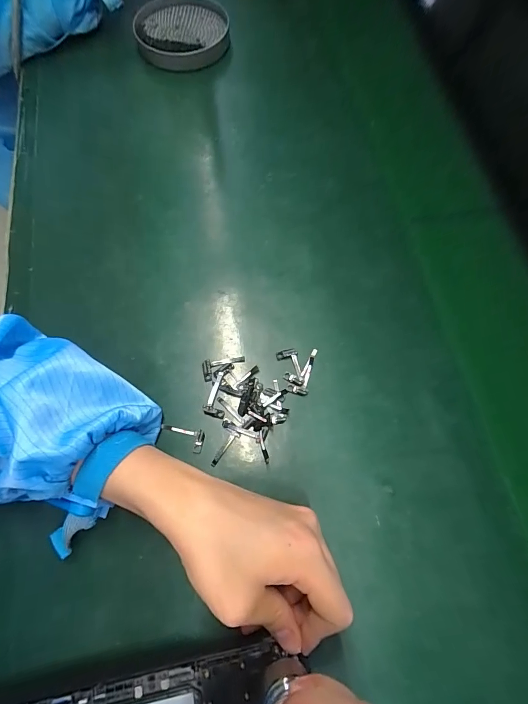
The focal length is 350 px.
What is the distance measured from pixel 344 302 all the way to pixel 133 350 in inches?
7.78

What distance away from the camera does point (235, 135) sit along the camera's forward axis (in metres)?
0.390

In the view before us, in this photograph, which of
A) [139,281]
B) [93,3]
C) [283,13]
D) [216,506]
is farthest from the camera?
[283,13]

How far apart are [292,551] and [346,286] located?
231mm

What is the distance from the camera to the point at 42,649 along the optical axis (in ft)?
0.768

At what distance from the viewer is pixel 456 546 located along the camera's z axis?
0.259 m

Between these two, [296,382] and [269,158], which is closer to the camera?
[296,382]

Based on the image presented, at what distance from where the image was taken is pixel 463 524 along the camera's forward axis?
10.37 inches

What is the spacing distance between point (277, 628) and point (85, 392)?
0.193 m

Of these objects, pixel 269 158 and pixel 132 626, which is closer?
pixel 132 626

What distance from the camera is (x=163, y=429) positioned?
0.921ft

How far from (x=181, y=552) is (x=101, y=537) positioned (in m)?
0.090

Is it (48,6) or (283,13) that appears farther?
(283,13)

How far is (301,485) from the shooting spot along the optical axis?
0.274 m

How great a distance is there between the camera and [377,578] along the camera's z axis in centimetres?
25.0

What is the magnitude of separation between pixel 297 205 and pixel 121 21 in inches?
14.64

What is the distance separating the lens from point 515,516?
0.268m

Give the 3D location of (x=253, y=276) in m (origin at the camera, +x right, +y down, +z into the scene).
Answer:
(-0.010, -0.072, 0.333)

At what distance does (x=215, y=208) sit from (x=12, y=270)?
0.663 feet

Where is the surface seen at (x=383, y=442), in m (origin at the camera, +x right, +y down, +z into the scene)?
(0.097, 0.073, 0.284)

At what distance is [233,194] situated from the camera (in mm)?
360

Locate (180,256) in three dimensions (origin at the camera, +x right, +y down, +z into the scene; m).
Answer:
(-0.082, -0.093, 0.342)

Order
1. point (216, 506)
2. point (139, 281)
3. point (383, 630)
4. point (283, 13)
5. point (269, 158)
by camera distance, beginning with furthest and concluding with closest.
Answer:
1. point (283, 13)
2. point (269, 158)
3. point (139, 281)
4. point (383, 630)
5. point (216, 506)
